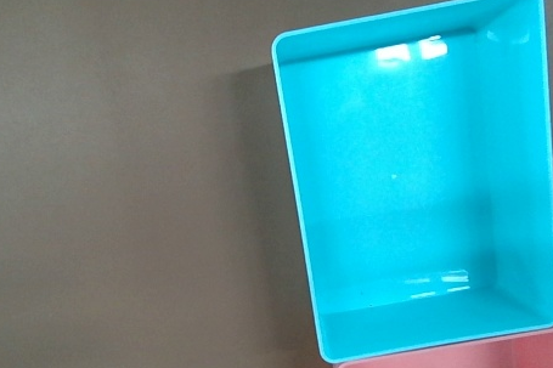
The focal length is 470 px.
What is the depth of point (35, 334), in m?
0.574
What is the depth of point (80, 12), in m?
0.506
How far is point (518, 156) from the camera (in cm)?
48.0
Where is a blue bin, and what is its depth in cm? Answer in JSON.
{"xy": [416, 109], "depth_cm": 52.4}
